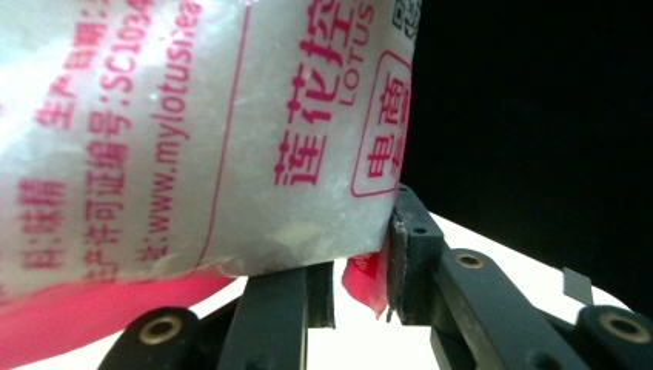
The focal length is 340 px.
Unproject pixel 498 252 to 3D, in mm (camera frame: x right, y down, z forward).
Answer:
(151, 59, 293)

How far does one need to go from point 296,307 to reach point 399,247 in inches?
1.21

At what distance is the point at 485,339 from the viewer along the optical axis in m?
0.054

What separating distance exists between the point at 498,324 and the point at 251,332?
0.041 m

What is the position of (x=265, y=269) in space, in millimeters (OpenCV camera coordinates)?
(-13, 17, 69)

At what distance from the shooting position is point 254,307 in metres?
0.060

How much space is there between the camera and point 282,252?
6.9 cm

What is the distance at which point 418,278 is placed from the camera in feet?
0.258

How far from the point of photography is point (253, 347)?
2.05 inches

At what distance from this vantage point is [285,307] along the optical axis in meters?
0.060

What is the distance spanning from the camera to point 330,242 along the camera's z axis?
7.3 cm

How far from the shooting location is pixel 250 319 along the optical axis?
2.27 inches

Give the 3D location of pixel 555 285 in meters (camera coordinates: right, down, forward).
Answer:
(0.185, 0.081, 0.268)

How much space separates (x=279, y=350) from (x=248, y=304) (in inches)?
0.50

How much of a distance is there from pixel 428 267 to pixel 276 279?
0.036 m

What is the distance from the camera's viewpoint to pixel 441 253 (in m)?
0.078
